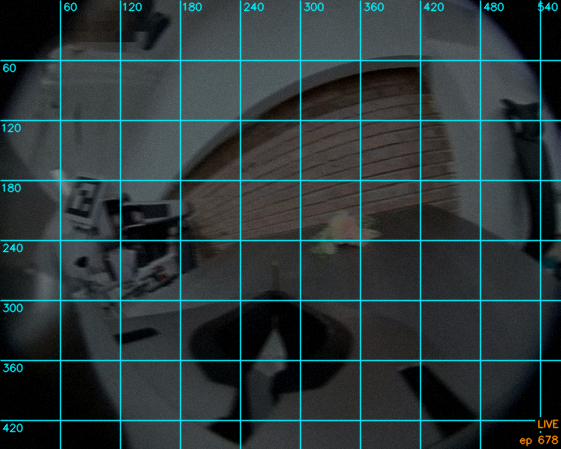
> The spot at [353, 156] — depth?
20.1 inches.
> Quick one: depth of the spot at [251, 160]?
It's roughly 28.4 inches from the lens.
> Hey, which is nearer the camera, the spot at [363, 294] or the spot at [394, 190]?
The spot at [363, 294], by the look of it.
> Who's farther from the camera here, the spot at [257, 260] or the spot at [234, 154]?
The spot at [234, 154] is farther.
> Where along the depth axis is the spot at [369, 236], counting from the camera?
Maybe 13.9 inches.
